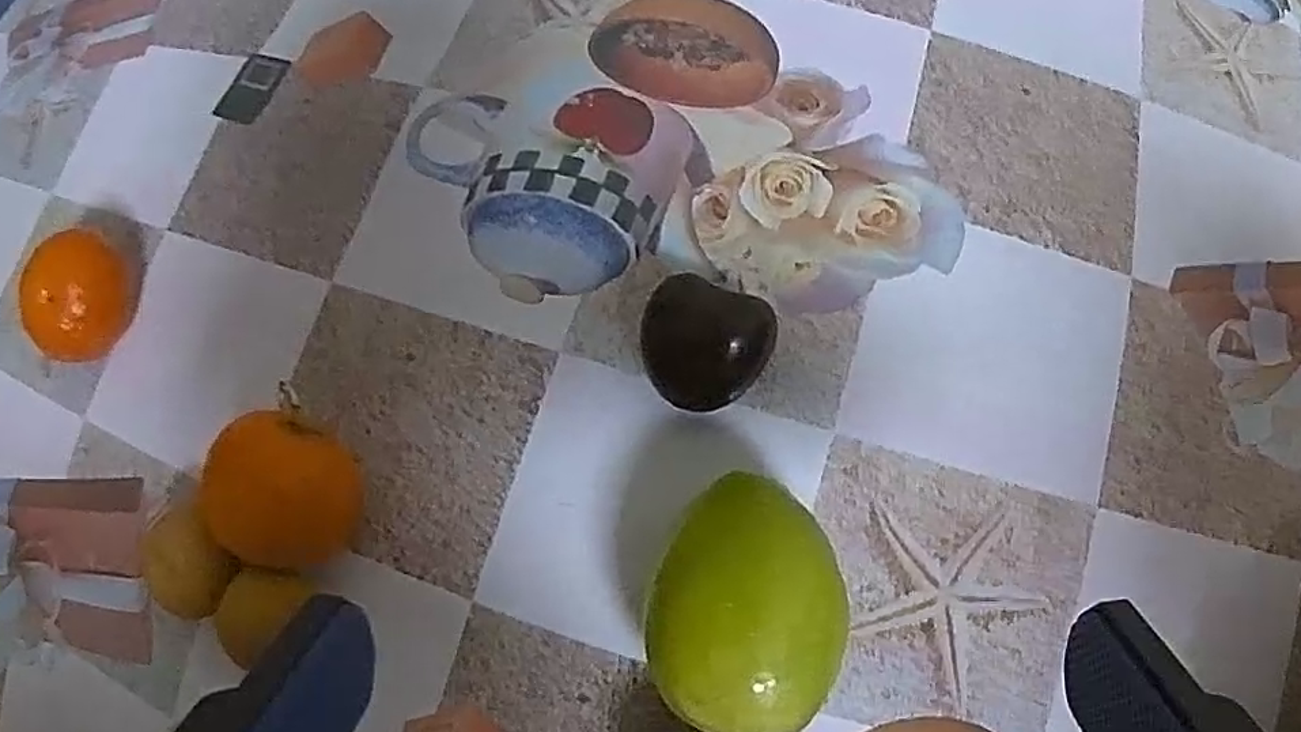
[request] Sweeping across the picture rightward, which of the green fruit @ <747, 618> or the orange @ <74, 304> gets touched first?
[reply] the orange
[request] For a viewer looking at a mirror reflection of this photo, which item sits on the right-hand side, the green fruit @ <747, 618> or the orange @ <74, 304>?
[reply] the orange
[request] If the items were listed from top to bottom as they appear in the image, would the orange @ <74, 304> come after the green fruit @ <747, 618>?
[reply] no
